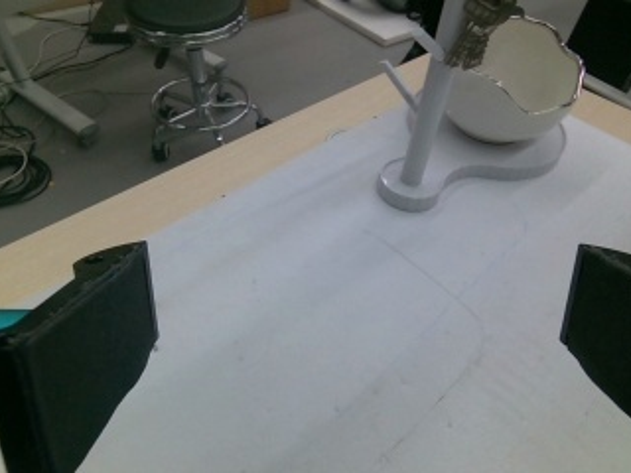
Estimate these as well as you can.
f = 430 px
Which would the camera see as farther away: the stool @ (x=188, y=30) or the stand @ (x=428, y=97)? The stool.
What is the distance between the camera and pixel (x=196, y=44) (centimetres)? Roughly 105.1 centimeters.
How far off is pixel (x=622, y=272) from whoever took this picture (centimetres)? Roughly 7.9 centimeters.
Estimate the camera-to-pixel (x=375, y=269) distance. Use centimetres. Roughly 34.2 centimeters.
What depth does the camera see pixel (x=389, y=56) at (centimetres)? Roughly 191.7 centimeters.
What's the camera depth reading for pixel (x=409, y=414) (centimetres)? Roughly 26.9 centimeters.
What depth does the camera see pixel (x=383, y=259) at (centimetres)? Roughly 34.8 centimeters.
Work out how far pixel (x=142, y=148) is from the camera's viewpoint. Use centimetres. Roughly 139.6 centimeters.
